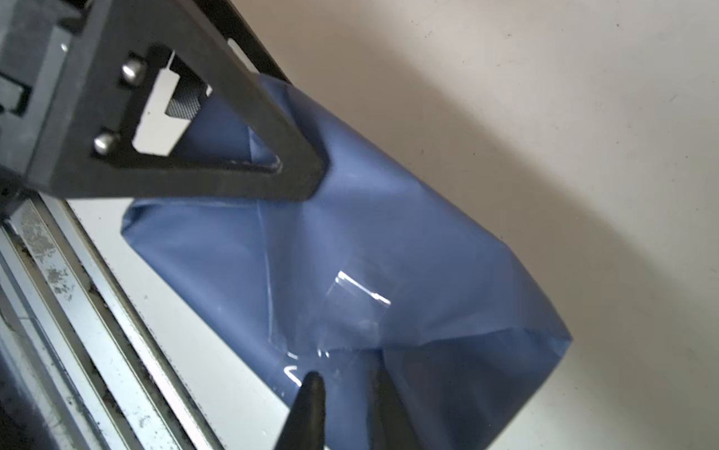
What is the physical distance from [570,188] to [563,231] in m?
0.026

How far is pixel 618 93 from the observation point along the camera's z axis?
0.238m

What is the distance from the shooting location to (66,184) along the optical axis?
9.6 centimetres

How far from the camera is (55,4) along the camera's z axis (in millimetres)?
89

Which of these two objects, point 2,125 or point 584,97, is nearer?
point 2,125

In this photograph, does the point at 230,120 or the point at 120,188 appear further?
the point at 230,120

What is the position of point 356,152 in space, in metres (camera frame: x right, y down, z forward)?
(-0.001, -0.024, 0.129)

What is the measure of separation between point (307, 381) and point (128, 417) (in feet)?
0.774

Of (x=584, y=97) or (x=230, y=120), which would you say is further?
(x=584, y=97)

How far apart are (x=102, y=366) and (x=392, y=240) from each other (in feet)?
0.838

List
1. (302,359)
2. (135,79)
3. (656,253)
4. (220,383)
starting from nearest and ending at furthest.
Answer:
(135,79) → (302,359) → (656,253) → (220,383)

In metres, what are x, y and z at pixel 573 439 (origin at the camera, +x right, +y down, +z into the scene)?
(0.121, 0.112, 0.232)

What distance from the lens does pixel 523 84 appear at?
245mm

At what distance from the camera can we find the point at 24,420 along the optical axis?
269 millimetres

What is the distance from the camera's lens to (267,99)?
0.110 m

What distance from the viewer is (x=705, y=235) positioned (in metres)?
0.229

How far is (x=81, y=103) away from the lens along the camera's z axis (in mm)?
88

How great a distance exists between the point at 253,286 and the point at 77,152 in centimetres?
6.2

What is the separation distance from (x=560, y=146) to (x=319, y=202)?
18.5 centimetres

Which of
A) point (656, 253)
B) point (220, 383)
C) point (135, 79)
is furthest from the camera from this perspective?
point (220, 383)

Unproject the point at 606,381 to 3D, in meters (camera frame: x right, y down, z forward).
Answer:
(0.141, 0.082, 0.232)

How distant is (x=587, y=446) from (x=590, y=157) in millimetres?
157

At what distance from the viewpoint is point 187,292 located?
0.128 meters
